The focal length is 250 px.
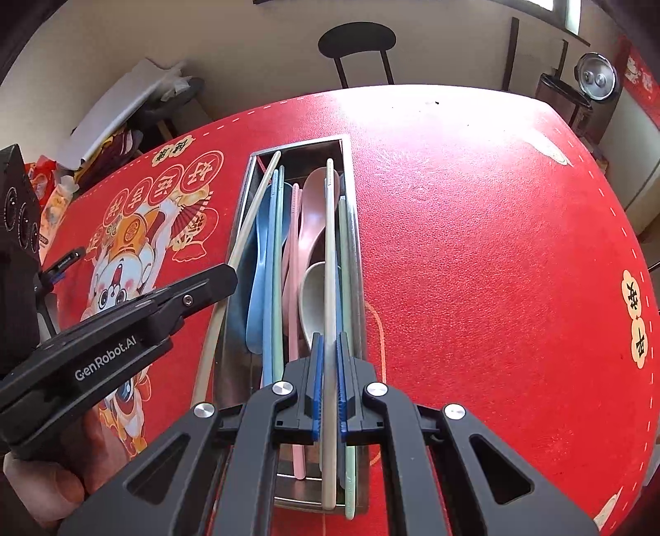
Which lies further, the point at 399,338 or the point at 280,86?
the point at 280,86

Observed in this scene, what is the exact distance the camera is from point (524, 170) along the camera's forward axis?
0.210 metres

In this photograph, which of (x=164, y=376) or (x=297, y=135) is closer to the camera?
(x=164, y=376)

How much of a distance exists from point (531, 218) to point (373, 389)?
234 mm

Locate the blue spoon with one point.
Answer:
(258, 263)

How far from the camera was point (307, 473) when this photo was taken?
0.464ft

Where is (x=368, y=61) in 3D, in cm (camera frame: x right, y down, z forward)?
(17.0, -88.8, 77.0)

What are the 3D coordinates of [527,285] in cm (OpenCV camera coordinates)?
(16.8, 1.0, 16.6)

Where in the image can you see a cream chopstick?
(330,247)

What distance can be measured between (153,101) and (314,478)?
113.9 cm

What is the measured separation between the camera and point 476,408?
14.0 cm

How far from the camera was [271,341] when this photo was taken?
0.552 ft

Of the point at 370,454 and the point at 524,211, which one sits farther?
the point at 524,211

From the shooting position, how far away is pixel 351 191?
181mm

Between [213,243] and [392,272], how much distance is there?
17.6cm

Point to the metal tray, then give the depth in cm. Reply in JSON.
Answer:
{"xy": [355, 230], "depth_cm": 16.7}

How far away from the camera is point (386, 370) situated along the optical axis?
166mm

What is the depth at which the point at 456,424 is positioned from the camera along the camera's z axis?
0.195 feet

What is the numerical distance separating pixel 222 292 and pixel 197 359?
107 millimetres

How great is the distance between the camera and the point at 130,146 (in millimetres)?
579
